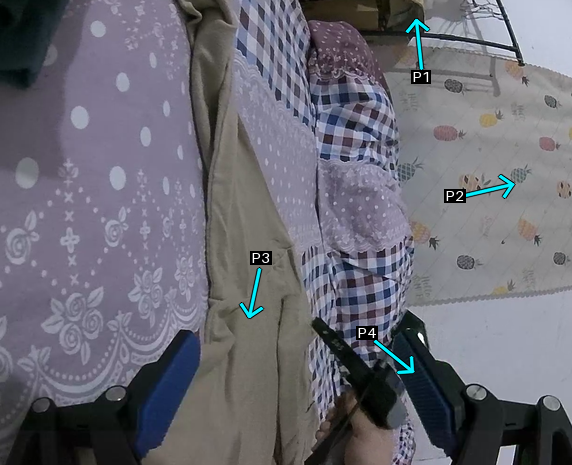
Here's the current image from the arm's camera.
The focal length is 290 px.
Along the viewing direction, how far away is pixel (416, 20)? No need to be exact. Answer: Pixel (416, 20) sits about 88 cm away.
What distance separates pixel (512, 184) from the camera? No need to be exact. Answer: Close to 104 cm.
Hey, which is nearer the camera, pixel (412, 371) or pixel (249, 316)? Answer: The closer one is pixel (412, 371).
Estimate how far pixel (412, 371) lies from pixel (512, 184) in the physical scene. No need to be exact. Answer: I'd say 141 cm.
